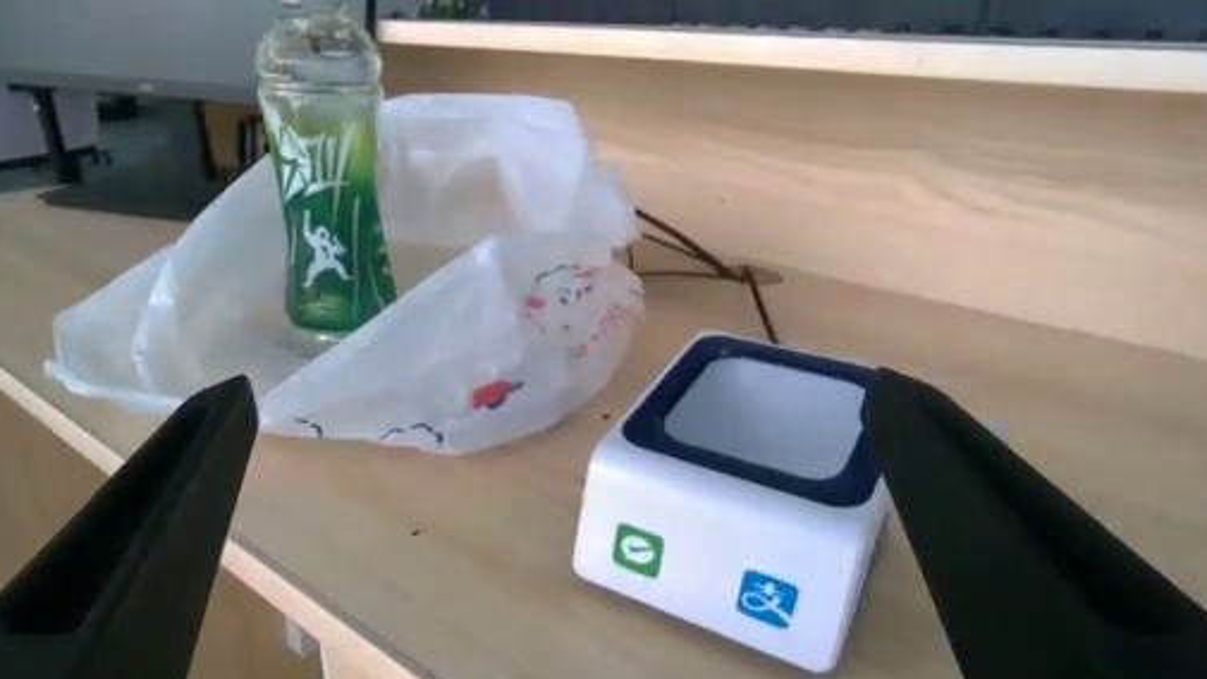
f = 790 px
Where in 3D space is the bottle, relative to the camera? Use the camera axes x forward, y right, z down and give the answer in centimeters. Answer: (40.3, -10.0, -19.3)
